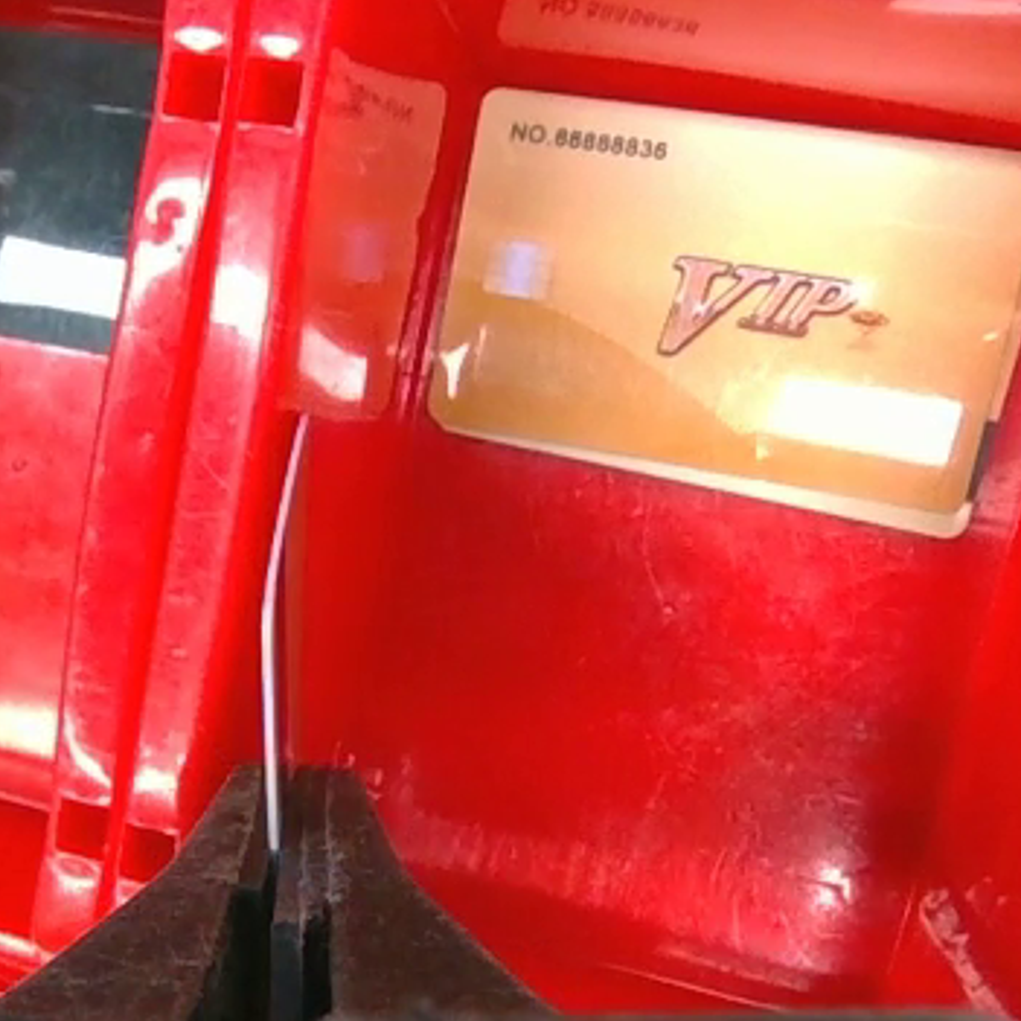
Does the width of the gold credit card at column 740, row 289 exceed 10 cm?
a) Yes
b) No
b
